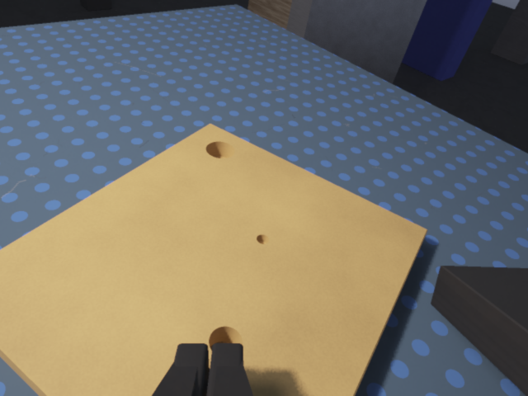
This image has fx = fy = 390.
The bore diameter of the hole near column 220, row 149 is 15 millimeters.
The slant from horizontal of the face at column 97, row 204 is 0°.
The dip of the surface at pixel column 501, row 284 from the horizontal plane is 25°.
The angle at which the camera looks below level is 41°.
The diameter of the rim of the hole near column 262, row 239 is 5 millimeters.
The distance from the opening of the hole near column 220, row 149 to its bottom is 10 millimeters.
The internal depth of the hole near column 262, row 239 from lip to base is 4 millimeters.
